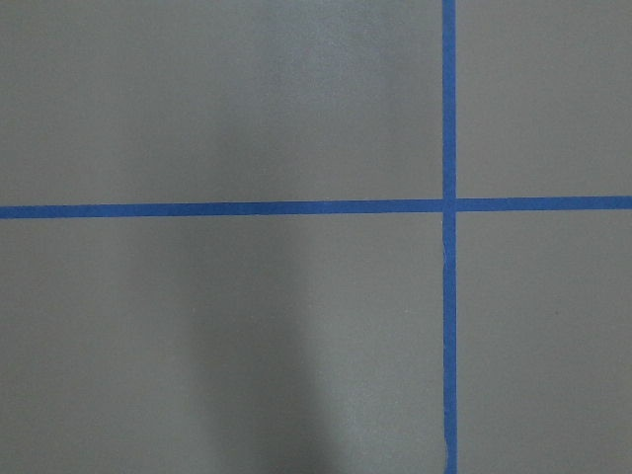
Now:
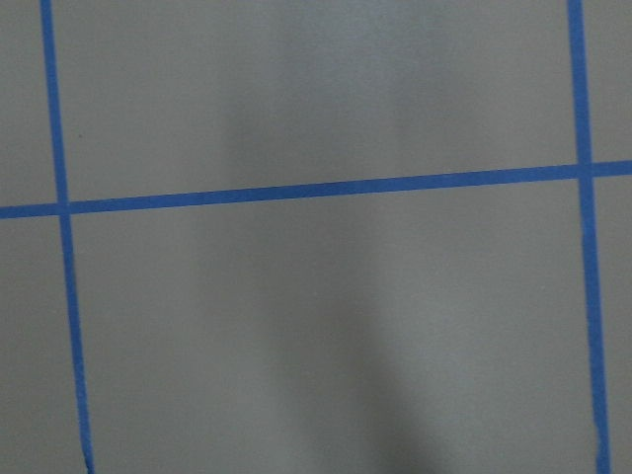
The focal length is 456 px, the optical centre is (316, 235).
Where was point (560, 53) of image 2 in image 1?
[434, 97]
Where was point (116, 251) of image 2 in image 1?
out of view
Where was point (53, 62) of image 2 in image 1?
out of view
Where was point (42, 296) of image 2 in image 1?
out of view
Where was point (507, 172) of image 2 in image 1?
[380, 201]
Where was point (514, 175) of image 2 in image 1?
[387, 205]
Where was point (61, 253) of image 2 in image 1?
out of view
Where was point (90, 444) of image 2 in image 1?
out of view
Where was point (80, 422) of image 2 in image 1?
out of view
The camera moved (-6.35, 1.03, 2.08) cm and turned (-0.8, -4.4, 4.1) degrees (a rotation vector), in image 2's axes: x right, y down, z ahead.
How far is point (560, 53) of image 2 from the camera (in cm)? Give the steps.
Same point in image 1: (434, 97)
Lens distortion: small
Corrected for the turn = (434, 97) rotated by (0.8, 4.4, -4.1) degrees = (462, 77)
Parallax in x = 462 - 560 = -98 px
Pixels from centre = 462 - 316 = 146 px
Depth = (focal length * move right - pixels from centre * move ahead) / parallax = (456 * (-6.35) - 146 * 2.08) / (-98) = (-2895.6 - 303.68) / (-98) = -3199.28 / (-98) = 32.6 cm
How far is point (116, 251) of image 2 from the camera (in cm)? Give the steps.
Same point in image 1: out of view, so can't triangulate
Estimated depth ≈ 37.5 cm
